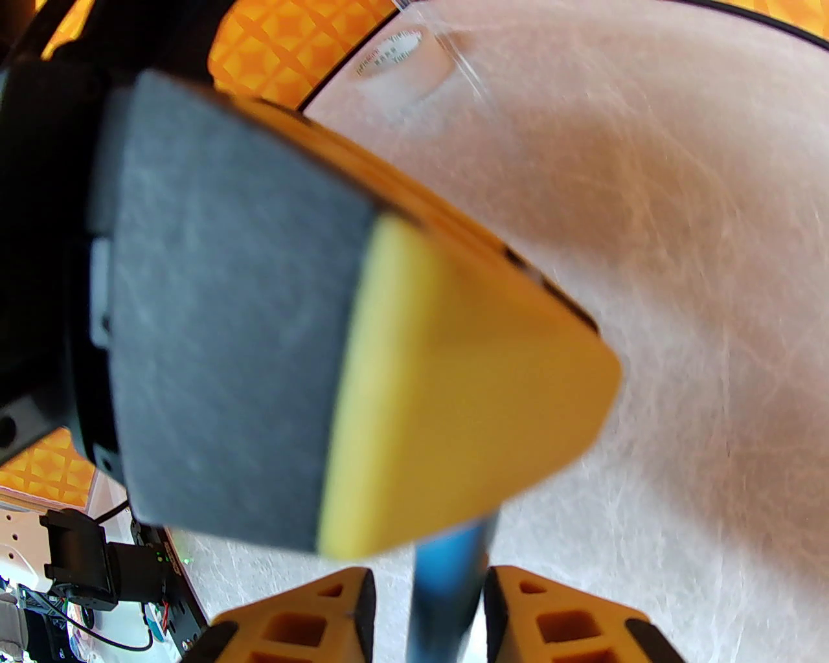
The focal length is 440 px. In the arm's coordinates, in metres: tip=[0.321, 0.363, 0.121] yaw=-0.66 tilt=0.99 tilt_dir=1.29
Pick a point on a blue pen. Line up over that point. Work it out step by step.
Blue pen: pixel (451, 599)
Where the gripper would land: (546, 547)
Gap right in the image ≈ 0.010 m (measured parallel to the ground, though from here the point appears left of the landing spot)
Gap up in the image ≈ -0.005 m
Image right, in the arm's axes = (cos(yaw), sin(yaw)) = (cos(-0.66), sin(-0.66)) = (0.790, -0.613)
Image up, in the arm's axes = (-sin(yaw), cos(yaw)) = (0.613, 0.790)
Move = gap right × image right + gap up × image up = 0.010 × (0.790, -0.613) + (-0.005) × (0.613, 0.790) = (0.005, -0.010) m
Goal = tip + move = (0.321, 0.363) + (0.005, -0.010) = (0.326, 0.353) m
Length of the move = √(0.005² + (-0.010)²) = 0.011 m
Lined up before moving (within 0.02 m)? 0.011 < 0.02, so yes
